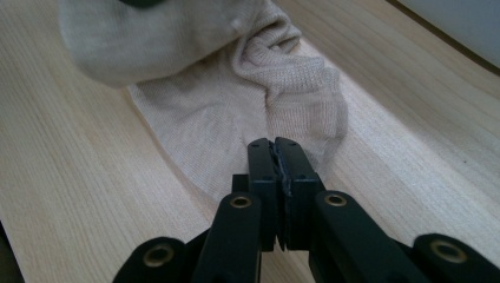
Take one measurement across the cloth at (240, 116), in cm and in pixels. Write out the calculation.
Physical size: about 8.0 cm
Endpoints: (170, 156), (326, 68)
Size in the image = sqrt((326 - 170)^2 + (156 - 68)^2) = 179 px
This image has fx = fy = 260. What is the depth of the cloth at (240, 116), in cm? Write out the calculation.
Distance = focal length * physical size / size in the image = 260 * 8.0 / 179 = 11.6 cm
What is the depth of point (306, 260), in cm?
10.2
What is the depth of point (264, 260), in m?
0.104
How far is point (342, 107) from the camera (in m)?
0.111
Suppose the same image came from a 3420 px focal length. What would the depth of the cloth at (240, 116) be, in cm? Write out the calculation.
Distance = focal length * physical size / size in the image = 3420 * 8.0 / 179 = 152.8 cm
